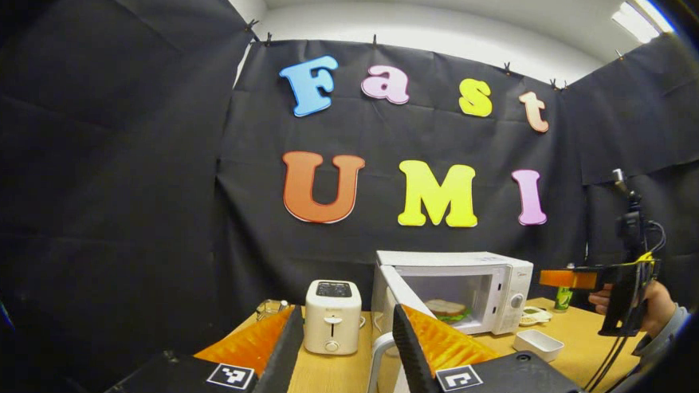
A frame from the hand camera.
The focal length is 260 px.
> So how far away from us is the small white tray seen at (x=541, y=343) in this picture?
35.0 centimetres
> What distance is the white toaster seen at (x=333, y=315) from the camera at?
46.4 centimetres
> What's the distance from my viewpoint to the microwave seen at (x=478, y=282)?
59.7 centimetres
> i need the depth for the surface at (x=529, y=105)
104.7 centimetres
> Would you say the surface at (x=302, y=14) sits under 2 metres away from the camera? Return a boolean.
True
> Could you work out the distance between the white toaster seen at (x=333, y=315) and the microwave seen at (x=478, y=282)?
40.8 centimetres
